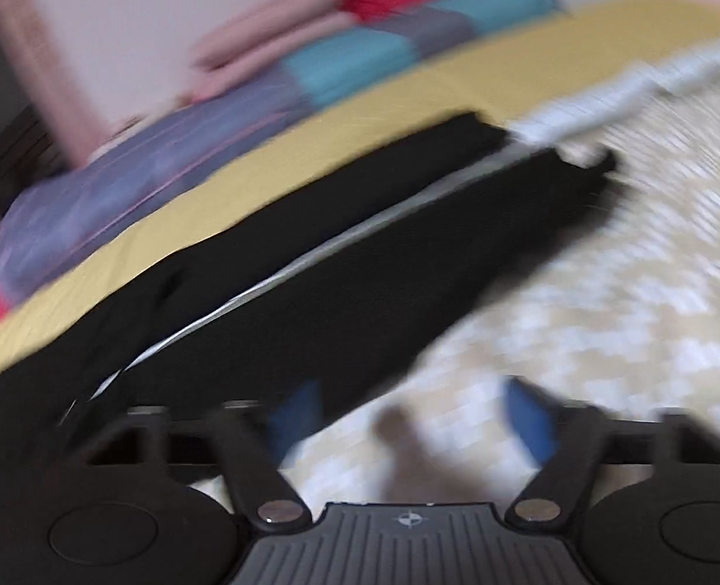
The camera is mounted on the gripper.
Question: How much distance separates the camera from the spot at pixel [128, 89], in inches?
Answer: 53.2

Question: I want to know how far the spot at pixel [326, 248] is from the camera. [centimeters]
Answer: 31.6

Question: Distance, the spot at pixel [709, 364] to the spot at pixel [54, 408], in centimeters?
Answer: 51.3

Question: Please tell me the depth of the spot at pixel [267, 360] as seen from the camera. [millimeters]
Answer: 243

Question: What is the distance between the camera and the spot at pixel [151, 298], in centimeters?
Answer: 39.2

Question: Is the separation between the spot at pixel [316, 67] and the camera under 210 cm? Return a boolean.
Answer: True

